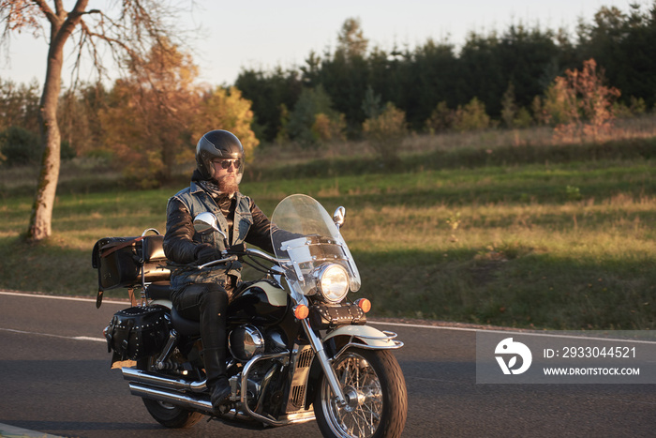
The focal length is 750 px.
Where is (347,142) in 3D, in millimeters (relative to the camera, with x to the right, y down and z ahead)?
(1409, -5636, 54719)

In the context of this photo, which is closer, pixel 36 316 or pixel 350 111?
pixel 36 316

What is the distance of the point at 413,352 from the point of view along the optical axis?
862 centimetres

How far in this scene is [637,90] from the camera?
52.8m

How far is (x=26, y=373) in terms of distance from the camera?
8.00 m

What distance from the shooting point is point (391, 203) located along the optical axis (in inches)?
1243

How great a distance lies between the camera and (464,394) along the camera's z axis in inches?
261

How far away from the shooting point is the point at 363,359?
4730mm

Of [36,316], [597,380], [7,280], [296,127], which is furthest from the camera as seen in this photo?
[296,127]

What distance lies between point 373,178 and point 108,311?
26.9m

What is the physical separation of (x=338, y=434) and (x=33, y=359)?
5.33 metres

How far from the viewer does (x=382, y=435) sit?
4.52 metres

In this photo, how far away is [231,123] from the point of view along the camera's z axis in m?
48.6

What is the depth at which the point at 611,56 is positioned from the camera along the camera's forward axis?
177ft

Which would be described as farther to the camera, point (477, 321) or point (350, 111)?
point (350, 111)

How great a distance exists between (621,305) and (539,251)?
2.68m

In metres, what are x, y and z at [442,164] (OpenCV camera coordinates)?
(6.15, -2.91, 40.00)

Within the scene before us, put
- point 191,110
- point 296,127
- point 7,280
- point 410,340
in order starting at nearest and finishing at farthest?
point 410,340
point 7,280
point 191,110
point 296,127

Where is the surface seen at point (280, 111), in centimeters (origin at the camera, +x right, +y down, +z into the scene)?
(-502, -1142, 7906)

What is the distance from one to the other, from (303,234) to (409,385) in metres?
2.61

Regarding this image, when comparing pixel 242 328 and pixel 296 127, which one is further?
pixel 296 127

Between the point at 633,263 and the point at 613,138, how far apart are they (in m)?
24.1

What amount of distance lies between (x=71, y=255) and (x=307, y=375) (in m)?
16.6
